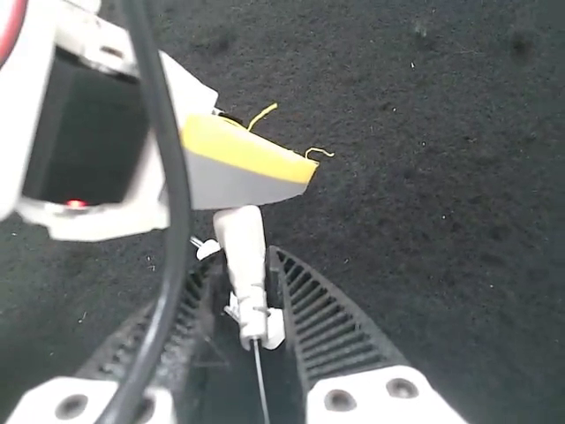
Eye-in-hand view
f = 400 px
Please verify whether the lens is less than 10 centimeters from the point at [538, 116]. Answer: Nope
depth from camera for the point at [396, 166]
Tell me briefly. Answer: Estimated at 21.6 centimeters.
For this photo, is the point at [318, 36] or the point at [48, 179] closer to the camera? Tell me briefly. Answer: the point at [48, 179]
If I'm looking through this camera, how far away is the point at [388, 350]? Tell me briefly. Answer: The point at [388, 350] sits about 8.6 centimeters away.
Is the point at [110, 150] less than 4.2 centimeters from the camera? Answer: Nope
I'd like the distance from the camera to the point at [195, 90]. Tell me briefly. Answer: Looks like 10.6 centimeters.
